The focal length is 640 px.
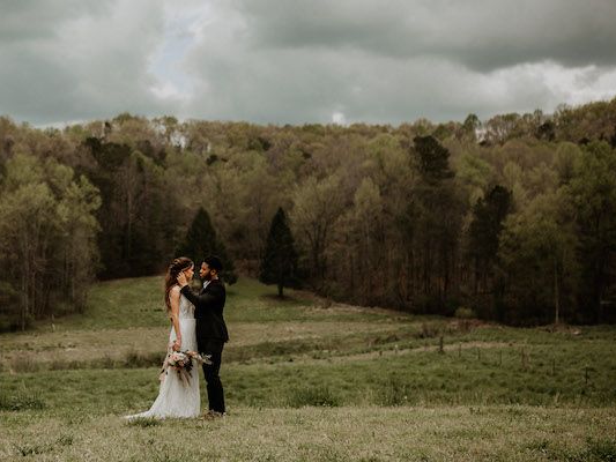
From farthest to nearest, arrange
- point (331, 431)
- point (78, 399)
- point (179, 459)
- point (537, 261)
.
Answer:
point (537, 261), point (78, 399), point (331, 431), point (179, 459)

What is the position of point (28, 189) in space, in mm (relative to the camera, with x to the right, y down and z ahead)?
(-29885, -4383, 68715)

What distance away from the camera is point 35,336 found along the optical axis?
59.5 metres

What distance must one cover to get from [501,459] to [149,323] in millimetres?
65061

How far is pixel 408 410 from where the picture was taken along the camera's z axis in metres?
15.2

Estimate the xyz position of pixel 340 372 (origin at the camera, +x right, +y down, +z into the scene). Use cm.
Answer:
(155, 679, 3081)

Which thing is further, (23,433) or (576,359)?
(576,359)

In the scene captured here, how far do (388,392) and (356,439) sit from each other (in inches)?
600

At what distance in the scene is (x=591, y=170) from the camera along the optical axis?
215 ft

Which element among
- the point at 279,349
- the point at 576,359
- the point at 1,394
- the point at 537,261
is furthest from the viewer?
the point at 537,261

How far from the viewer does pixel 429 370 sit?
30620 millimetres

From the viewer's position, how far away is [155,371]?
109 ft

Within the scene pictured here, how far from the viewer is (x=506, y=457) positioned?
9.58m

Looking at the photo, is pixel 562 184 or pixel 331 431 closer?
pixel 331 431

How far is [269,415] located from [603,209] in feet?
200

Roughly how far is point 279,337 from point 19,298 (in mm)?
30459

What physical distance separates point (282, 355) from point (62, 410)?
87.0 ft

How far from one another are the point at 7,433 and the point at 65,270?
2627 inches

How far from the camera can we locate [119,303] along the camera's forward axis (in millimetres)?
79896

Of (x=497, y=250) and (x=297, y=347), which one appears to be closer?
(x=297, y=347)

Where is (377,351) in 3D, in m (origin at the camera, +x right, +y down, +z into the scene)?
(4.43, 7.71, 41.03)

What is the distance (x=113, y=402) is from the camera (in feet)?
80.2

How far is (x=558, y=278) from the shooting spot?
6541 cm
